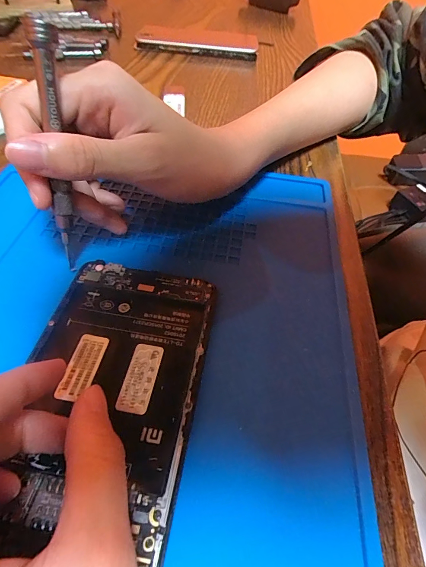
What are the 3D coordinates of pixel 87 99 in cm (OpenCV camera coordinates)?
(-5.4, -7.9, 14.5)

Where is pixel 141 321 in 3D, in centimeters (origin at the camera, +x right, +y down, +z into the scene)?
(-3.4, 1.8, 16.1)

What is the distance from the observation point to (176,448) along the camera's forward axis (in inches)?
4.90

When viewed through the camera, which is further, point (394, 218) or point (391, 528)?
point (394, 218)

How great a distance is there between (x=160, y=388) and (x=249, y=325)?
2.12 inches

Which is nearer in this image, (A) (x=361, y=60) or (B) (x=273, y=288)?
(B) (x=273, y=288)

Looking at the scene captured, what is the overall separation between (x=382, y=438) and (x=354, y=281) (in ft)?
0.277

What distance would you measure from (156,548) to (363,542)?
2.73 inches

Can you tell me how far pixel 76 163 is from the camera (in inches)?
5.52

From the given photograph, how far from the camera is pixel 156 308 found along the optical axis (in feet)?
0.544

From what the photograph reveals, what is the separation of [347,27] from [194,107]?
0.713 m

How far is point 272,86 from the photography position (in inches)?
14.57

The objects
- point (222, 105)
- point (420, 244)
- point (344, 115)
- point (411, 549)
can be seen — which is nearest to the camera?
point (411, 549)

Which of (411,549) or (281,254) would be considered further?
(281,254)

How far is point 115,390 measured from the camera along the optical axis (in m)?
0.138

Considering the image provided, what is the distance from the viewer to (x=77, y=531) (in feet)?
0.267

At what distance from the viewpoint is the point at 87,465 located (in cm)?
9.6

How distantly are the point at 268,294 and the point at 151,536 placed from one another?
117mm

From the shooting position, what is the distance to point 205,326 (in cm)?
15.9

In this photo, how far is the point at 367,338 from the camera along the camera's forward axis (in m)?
0.169

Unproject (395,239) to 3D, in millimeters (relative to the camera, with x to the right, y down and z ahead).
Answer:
(273, -65, 503)

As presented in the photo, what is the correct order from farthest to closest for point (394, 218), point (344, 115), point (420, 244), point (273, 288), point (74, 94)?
1. point (394, 218)
2. point (420, 244)
3. point (344, 115)
4. point (273, 288)
5. point (74, 94)
